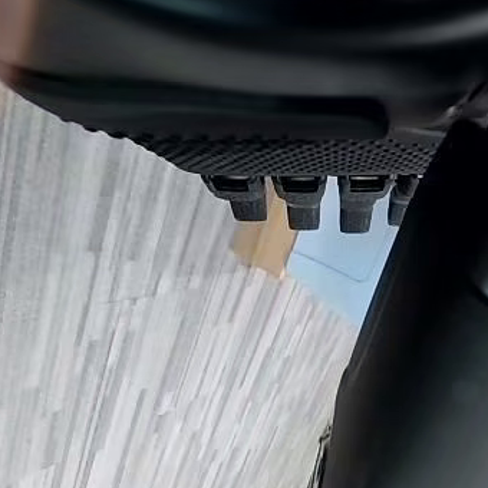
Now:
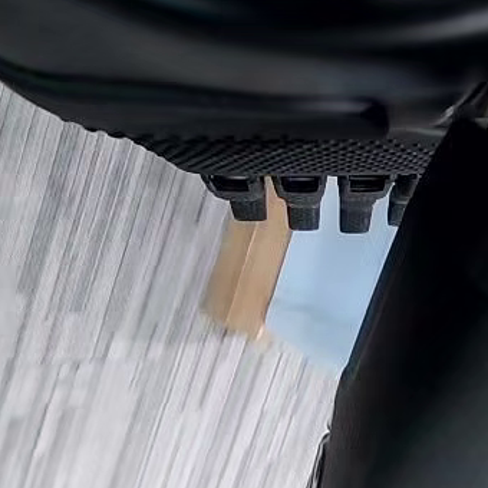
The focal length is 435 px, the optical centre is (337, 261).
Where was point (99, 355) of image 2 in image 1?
[151, 290]
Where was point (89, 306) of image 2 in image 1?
[142, 254]
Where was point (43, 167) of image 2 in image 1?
[101, 152]
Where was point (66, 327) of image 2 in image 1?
[126, 272]
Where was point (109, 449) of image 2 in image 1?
[161, 357]
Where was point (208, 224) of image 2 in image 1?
hidden
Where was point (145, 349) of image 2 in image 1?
[186, 282]
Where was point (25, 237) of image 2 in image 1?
[90, 209]
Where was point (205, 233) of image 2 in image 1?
hidden
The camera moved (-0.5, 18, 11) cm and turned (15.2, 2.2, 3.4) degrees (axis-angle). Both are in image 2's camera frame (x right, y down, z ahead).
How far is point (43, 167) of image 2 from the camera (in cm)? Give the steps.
Same point in image 1: (101, 152)
Lens distortion: small
Corrected for the turn = (101, 152) rotated by (-15.2, -2.2, -3.4) degrees = (83, 283)
Parallax in y = 283 - 167 = 116 px
Pixels from centre = 283 - 261 = 22 px
Depth = (focal length * move down - pixels from centre * move ahead) / parallax = (435 * 18 - 22 * 11) / 116 = (7830 - 242) / 116 = 7588 / 116 = 65.4 cm
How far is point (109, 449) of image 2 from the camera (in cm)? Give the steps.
Same point in image 1: (161, 357)
Lens distortion: small
Corrected for the turn = (161, 357) rotated by (-15.2, -2.2, -3.4) degrees = (131, 505)
Parallax in y = 505 - 449 = 56 px
Pixels from centre = 505 - 261 = 244 px
Depth = (focal length * move down - pixels from centre * move ahead) / parallax = (435 * 18 - 244 * 11) / 56 = (7830 - 2684) / 56 = 5146 / 56 = 91.9 cm
